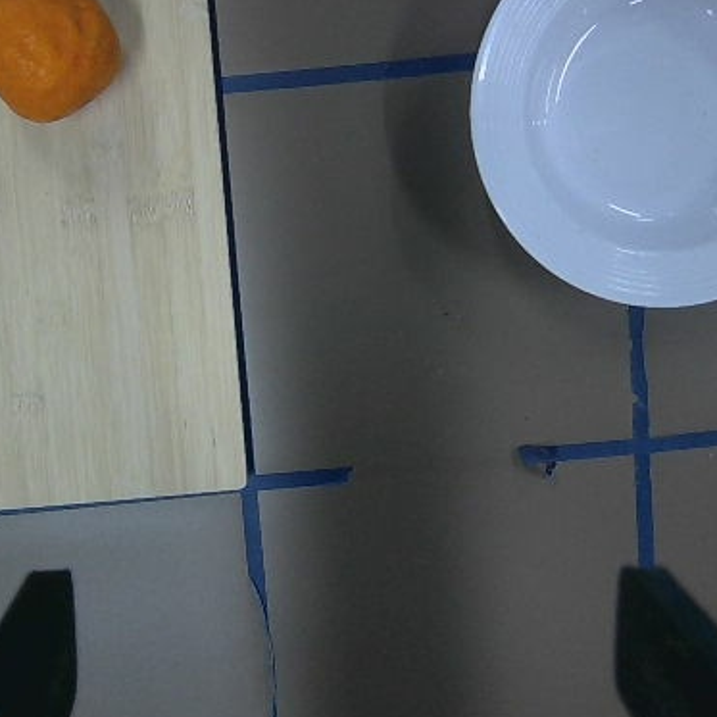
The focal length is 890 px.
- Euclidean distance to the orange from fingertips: 0.339 meters
